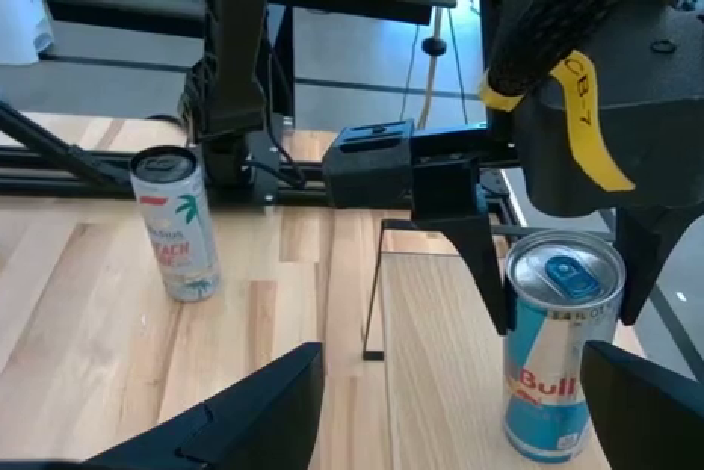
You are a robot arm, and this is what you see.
> The blue-tab can at (565, 266) on the left side of the tool?
no
> How far off is the white can at (166, 168) from the hand's fingertips?
approximately 395 millimeters
> How much more must the gripper move forward for its fingers to be level with the blue-tab can at (565, 266)?
approximately 111 millimeters
